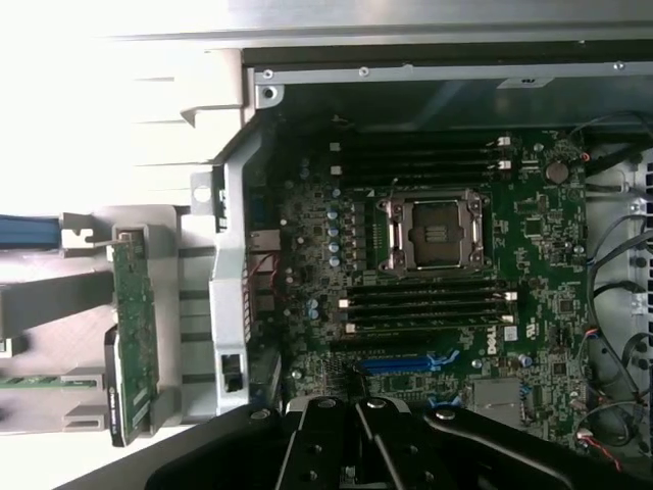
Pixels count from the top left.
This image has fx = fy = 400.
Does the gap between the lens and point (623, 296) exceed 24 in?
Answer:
No.
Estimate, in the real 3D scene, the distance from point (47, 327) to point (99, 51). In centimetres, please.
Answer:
Roughly 25.9 cm in a straight line.
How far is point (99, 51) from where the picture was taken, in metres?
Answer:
0.368 m from the camera.
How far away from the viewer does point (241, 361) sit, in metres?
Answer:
About 0.211 m.
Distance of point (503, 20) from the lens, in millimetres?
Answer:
Roughly 369 mm from the viewpoint.
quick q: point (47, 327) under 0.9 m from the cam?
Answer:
Yes.
